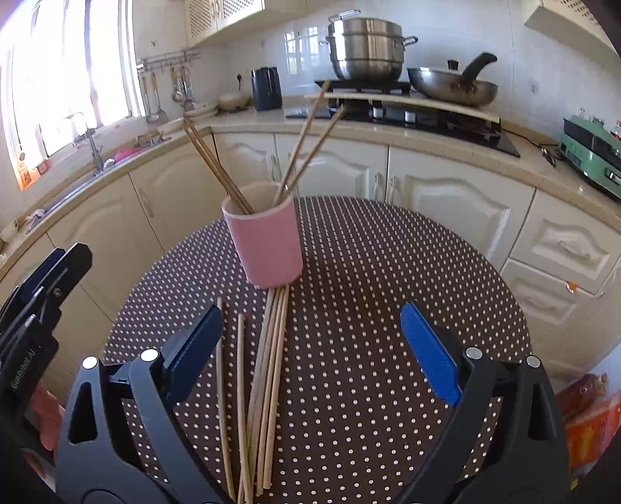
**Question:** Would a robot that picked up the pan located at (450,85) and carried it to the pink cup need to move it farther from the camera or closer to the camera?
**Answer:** Closer

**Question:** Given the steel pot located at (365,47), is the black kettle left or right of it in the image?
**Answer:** Left

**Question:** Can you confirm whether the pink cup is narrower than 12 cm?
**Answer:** Yes

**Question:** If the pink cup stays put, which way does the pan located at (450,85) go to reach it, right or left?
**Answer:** Left

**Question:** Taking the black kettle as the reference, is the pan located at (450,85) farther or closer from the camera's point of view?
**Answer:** Closer

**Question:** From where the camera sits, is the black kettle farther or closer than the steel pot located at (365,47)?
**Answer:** Farther

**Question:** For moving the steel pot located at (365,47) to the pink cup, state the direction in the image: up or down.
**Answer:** Down

